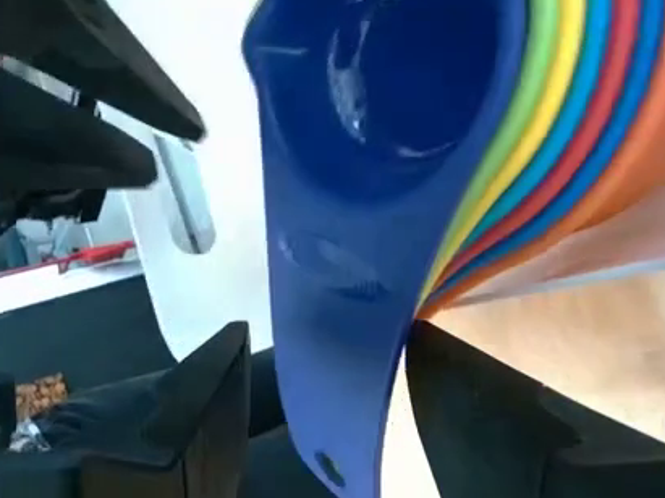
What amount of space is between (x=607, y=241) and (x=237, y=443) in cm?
10.2

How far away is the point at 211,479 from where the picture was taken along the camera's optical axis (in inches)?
2.84

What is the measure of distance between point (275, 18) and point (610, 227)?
9.4 cm

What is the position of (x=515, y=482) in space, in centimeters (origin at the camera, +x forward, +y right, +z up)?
(7.0, 2.3, -3.0)

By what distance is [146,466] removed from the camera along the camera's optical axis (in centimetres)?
4.8

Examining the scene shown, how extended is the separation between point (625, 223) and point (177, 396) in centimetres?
11.4

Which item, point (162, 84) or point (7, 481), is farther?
point (162, 84)

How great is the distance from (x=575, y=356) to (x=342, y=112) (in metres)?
0.096

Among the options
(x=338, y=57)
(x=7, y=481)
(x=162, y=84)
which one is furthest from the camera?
(x=162, y=84)

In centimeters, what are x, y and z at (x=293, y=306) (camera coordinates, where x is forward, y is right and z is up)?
(11.4, -0.9, -1.2)

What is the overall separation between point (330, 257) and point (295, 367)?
0.099 feet

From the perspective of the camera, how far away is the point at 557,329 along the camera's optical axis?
0.151 meters

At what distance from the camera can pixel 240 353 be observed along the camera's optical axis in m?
0.088

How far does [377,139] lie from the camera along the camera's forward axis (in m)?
0.103

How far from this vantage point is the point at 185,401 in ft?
0.223

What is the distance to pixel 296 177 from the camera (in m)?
0.104

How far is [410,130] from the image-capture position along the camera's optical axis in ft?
0.327

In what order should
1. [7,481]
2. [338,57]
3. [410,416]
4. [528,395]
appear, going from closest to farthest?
[7,481], [528,395], [338,57], [410,416]

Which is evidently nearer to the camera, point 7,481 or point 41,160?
point 7,481

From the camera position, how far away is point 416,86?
9.9 centimetres

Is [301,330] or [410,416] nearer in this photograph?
[301,330]

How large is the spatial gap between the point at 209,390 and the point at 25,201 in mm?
442

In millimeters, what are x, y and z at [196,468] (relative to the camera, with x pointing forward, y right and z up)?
(64, -17, -27)
